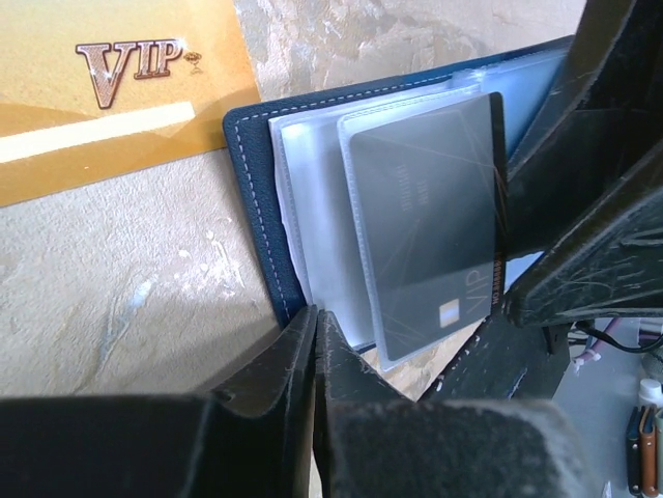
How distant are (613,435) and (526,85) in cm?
57.5

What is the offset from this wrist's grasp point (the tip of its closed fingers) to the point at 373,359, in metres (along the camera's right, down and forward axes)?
(0.023, 0.020, 0.020)

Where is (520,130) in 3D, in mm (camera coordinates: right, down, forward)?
(67, -45, 147)

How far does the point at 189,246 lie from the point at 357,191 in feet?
0.175

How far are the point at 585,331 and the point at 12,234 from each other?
408 mm

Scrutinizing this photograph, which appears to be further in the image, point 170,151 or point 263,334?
point 263,334

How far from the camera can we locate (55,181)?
0.096m

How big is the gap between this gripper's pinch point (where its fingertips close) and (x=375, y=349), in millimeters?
33

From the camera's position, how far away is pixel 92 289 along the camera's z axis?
10.3cm

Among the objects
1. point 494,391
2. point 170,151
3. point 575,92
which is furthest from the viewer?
point 494,391

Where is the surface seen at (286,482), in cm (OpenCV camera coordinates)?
(-0.8, 3.6, 6.3)

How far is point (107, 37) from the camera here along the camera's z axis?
10.2 centimetres

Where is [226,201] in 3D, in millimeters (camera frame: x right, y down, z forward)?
(-36, -16, 129)

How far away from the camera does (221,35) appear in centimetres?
12.4

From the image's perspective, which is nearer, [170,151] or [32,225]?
[32,225]

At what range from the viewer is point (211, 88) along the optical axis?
0.123 meters

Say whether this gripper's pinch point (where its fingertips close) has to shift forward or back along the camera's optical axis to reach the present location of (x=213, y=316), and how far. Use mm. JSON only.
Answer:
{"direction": "back", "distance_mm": 20}

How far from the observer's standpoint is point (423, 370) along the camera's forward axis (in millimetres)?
214

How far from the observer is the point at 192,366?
0.123 meters

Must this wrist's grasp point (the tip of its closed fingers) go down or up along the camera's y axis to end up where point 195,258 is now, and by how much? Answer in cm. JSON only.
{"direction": "up", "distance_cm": 2.2}

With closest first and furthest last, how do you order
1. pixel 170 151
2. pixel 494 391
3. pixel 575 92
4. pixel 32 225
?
pixel 32 225
pixel 170 151
pixel 575 92
pixel 494 391

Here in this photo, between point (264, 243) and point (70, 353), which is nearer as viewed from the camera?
point (70, 353)

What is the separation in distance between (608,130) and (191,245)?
14.8cm

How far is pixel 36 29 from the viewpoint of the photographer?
92 mm

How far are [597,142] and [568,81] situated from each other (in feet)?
0.079

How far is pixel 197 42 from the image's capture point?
119mm

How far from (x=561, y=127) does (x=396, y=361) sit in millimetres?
101
